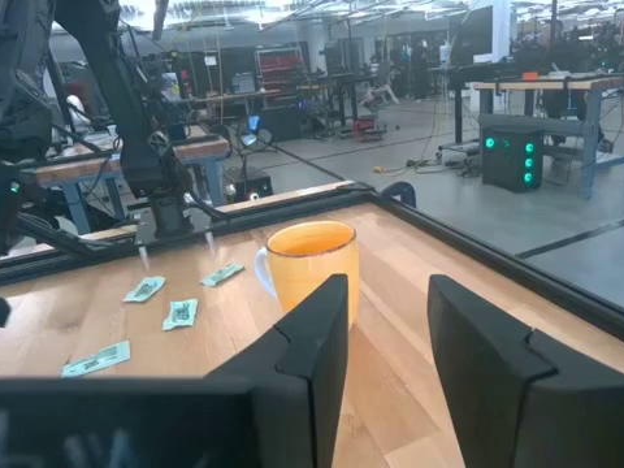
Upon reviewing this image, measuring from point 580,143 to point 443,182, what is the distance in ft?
4.049

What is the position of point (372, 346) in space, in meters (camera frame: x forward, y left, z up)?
(0.397, -0.058, -0.107)

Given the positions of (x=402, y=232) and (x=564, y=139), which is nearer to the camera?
(x=402, y=232)

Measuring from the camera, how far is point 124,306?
0.556m

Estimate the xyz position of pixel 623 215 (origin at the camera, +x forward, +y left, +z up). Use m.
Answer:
(2.586, -2.054, 0.125)

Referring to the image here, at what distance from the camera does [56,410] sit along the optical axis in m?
0.037

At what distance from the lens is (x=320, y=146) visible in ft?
15.934

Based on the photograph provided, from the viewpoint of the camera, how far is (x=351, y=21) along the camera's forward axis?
4539 mm

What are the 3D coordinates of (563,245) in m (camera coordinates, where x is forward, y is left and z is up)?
(2.333, -1.473, -0.065)

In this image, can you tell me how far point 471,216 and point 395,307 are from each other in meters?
2.712

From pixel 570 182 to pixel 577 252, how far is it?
1435 mm

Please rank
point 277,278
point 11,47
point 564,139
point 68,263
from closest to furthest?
point 277,278
point 11,47
point 68,263
point 564,139

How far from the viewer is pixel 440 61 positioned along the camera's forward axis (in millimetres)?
4631

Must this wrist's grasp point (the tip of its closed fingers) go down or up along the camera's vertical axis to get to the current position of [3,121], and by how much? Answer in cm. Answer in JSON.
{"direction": "up", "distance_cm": 11.6}

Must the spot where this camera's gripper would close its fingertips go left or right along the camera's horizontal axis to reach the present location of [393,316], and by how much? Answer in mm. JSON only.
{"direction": "right", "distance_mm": 66}

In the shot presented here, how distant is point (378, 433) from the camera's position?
0.981 ft

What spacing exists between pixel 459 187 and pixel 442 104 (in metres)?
1.573

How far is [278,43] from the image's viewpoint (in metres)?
4.496

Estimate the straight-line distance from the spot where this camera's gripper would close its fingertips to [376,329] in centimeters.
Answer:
32.9

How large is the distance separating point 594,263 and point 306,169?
254.5 centimetres

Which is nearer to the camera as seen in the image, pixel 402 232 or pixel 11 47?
pixel 11 47

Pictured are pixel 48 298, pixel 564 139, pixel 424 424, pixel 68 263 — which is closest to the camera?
pixel 424 424

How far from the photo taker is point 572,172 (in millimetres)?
3506

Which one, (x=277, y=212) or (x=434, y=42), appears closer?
(x=277, y=212)

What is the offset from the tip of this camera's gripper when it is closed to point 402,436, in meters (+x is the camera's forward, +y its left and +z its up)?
(0.185, -0.044, -0.125)

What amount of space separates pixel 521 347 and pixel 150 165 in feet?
2.218

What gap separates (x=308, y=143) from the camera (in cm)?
497.1
